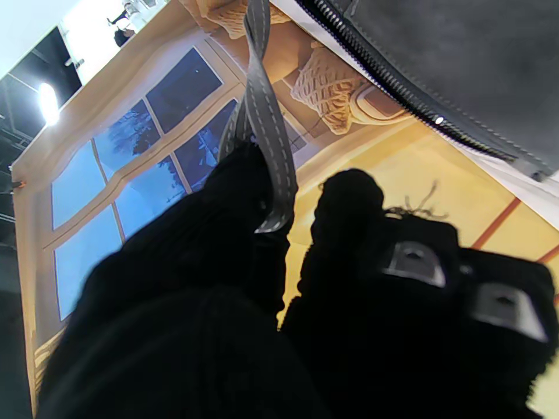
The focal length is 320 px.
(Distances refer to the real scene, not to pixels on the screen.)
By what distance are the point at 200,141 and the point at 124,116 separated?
1.093 ft

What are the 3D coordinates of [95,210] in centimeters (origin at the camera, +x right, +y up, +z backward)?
(-48.6, -0.2, -85.5)

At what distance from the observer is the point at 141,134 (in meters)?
0.903

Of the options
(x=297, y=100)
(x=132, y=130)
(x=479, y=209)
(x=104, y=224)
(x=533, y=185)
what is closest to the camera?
(x=533, y=185)

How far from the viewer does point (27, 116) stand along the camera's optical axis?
3.646 meters

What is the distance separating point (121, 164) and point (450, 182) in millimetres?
807

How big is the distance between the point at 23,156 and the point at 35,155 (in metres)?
0.076

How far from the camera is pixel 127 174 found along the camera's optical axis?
33.84 inches

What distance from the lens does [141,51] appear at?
106.5cm

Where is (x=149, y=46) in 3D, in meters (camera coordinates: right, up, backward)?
(-0.423, 0.534, -1.055)

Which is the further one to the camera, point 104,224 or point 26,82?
point 26,82

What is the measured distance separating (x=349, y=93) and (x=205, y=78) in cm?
41.2

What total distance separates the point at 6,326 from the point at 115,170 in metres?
2.187

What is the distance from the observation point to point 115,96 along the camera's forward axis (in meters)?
1.032

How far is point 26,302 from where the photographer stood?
2.687 ft

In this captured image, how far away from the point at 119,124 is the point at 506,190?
0.988m

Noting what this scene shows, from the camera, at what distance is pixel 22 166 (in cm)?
111.2

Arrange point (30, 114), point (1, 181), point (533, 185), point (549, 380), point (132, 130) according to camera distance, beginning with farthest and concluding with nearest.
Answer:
point (30, 114)
point (1, 181)
point (132, 130)
point (533, 185)
point (549, 380)

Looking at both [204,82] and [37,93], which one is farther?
[37,93]

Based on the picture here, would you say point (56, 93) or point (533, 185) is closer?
point (533, 185)

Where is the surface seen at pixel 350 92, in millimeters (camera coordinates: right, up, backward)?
(160, 261, -706)

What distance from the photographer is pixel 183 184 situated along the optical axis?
0.761m

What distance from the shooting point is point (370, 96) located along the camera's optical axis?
0.687m
